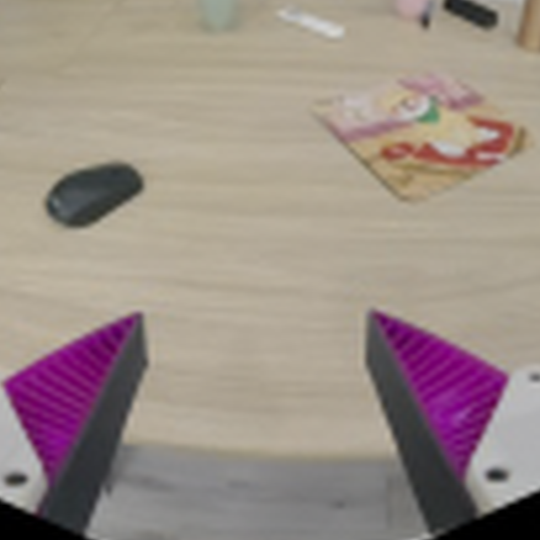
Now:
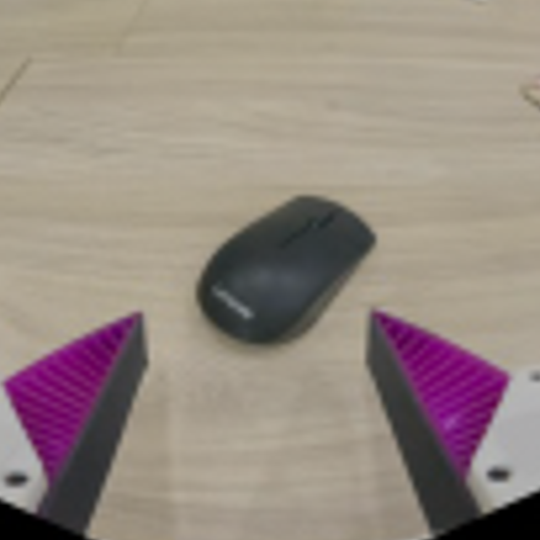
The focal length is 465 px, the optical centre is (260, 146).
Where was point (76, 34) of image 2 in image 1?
[34, 63]
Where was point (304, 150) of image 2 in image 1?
[133, 140]
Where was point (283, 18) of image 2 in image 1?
[166, 56]
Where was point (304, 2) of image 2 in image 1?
[188, 44]
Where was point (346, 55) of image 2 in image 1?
[193, 83]
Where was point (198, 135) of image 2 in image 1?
[80, 129]
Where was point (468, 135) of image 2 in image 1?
[244, 135]
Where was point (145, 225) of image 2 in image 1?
[37, 173]
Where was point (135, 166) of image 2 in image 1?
[42, 145]
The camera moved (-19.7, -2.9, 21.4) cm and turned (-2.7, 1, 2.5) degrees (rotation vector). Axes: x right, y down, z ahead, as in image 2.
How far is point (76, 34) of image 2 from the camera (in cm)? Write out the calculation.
Same point in image 1: (34, 63)
Lens distortion: too large to triangulate
Depth ≈ 49.5 cm
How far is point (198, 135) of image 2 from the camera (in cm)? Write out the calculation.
Same point in image 1: (80, 129)
Lens distortion: too large to triangulate
Depth ≈ 34.9 cm
